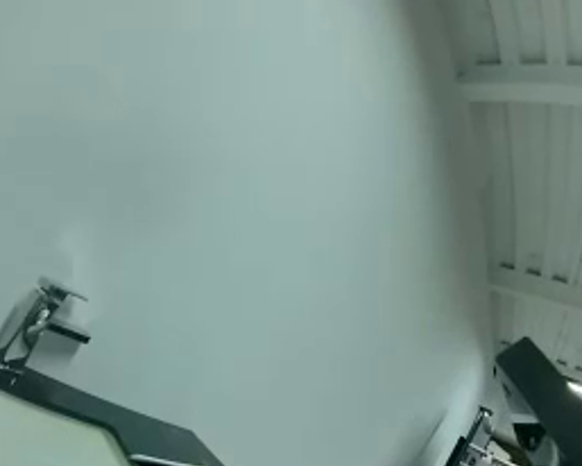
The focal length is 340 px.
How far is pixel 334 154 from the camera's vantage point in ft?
3.420

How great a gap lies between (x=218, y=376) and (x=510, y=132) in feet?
6.498

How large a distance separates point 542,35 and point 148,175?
175.0cm

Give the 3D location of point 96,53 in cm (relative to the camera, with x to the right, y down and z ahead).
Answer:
(-34.3, -33.5, 56.4)

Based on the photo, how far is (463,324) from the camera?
2.300 m

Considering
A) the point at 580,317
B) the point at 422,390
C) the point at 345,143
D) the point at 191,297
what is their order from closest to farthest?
the point at 191,297 < the point at 345,143 < the point at 422,390 < the point at 580,317

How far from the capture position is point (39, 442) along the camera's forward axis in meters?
0.354

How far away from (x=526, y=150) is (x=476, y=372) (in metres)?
2.359

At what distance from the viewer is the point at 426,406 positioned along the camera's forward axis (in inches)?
82.70

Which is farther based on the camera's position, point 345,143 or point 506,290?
point 506,290

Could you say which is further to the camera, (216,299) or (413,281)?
(413,281)

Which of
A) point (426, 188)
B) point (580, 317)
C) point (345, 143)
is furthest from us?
point (580, 317)

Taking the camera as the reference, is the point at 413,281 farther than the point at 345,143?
Yes

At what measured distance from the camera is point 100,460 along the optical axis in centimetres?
40.9

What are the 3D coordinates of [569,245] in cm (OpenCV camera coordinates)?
(195.5, -0.5, 202.4)

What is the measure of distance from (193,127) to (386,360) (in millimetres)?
1307

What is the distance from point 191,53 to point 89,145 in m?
0.283

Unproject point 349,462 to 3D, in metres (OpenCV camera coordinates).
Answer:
(0.293, 1.134, 1.429)

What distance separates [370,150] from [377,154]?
4.4cm

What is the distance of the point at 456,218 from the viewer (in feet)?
5.957

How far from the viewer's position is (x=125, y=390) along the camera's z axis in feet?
2.162

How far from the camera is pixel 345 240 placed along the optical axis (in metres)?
1.137

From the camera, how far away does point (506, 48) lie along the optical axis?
1.459 m
